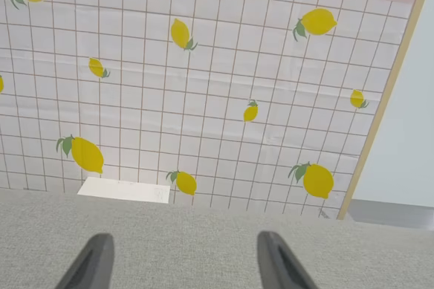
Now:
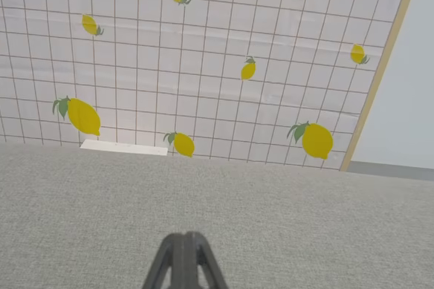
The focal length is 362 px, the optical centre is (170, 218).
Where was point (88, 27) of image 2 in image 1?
[94, 70]
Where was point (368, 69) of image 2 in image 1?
[367, 113]
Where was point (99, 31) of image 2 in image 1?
[105, 74]
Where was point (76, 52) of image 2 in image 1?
[82, 93]
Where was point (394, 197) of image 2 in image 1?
[410, 252]
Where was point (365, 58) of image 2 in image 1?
[364, 102]
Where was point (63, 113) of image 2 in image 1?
[66, 151]
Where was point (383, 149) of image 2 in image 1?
[382, 188]
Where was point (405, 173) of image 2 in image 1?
[403, 211]
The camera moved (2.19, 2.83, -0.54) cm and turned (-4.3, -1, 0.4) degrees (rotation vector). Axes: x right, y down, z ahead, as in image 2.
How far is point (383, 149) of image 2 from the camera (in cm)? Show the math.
Same point in image 1: (382, 188)
Lens distortion: small
With the camera's turn undone = (382, 188) rotated by (4.3, 1, -0.4) degrees = (392, 158)
Shift in x = 392 - 383 = 9 px, too small to triangulate
Estimated depth ≈ 109.7 cm
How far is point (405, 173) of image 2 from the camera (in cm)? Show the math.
Same point in image 1: (403, 211)
Lens distortion: small
With the camera's turn undone = (403, 211) rotated by (4.3, 1, -0.4) degrees = (413, 182)
Shift in y = 182 - 173 = 9 px, too small to triangulate
Estimated depth ≈ 112.9 cm
